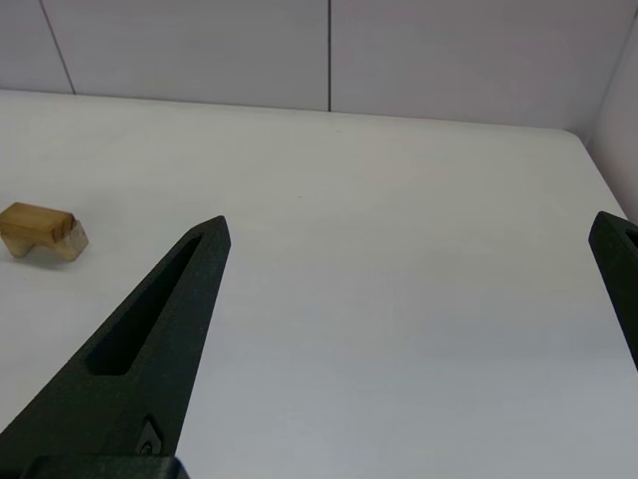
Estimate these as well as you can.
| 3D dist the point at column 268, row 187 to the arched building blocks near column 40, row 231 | 23.0 cm |
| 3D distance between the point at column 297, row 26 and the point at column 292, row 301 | 39.5 cm |
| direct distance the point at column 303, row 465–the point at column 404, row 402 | 8.4 cm |
